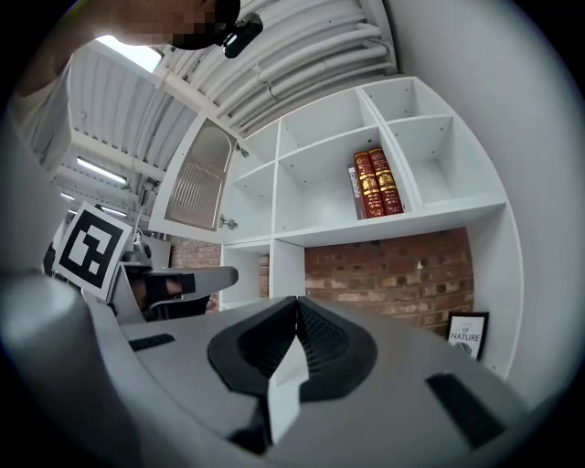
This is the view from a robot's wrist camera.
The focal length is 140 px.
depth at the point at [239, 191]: 26.5 inches
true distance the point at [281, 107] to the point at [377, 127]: 45.8 inches
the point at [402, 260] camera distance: 18.8 inches
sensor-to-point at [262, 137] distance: 28.2 inches
